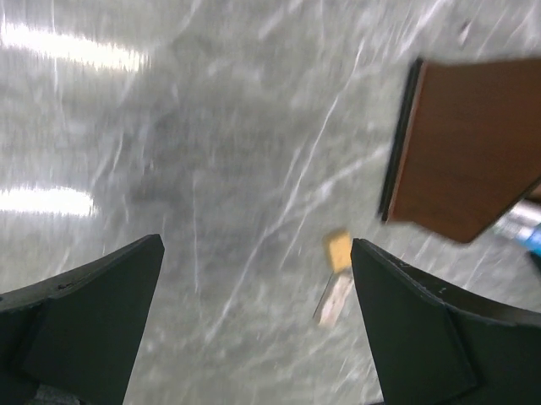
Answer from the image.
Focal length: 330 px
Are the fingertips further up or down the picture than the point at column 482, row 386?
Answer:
up
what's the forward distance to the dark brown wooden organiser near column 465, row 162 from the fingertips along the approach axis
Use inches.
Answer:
approximately 3.6 inches
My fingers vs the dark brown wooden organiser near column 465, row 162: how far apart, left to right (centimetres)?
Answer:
14.4 centimetres to the right
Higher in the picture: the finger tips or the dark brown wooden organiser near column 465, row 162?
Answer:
the dark brown wooden organiser near column 465, row 162
